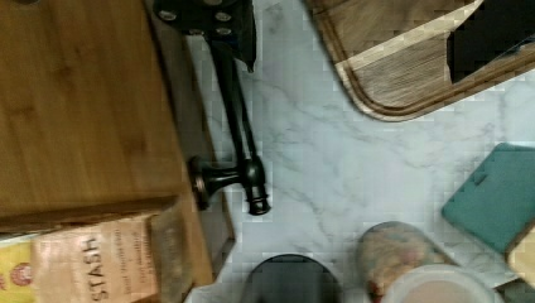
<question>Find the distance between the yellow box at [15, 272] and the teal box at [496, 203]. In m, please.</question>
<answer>0.409 metres</answer>
